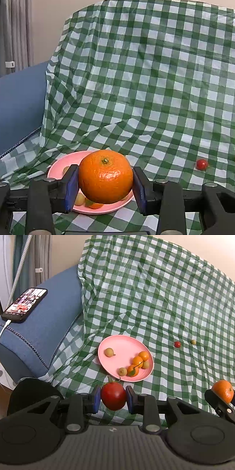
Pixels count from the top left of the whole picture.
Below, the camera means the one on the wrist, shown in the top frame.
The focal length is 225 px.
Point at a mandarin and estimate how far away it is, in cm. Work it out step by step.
Location: (105, 175)
Edges: (78, 176), (133, 176)
Span in pixels = 133 - 78 = 55 px
Real span ~ 3.2 cm
Depth = focal length * real span / span in pixels = 225 * 3.2 / 55 = 13.1 cm
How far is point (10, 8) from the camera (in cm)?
94.0
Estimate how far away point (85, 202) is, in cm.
42.4
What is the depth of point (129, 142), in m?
0.65
